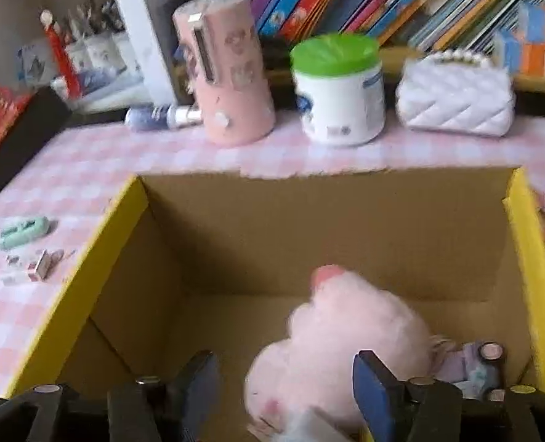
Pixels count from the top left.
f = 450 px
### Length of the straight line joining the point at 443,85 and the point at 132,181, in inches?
13.1in

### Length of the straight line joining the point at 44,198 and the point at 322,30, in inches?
16.5in

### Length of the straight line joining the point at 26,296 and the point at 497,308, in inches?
16.3in

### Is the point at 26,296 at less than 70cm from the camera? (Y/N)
Y

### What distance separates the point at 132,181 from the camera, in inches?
11.3in

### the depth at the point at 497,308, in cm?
26.8cm

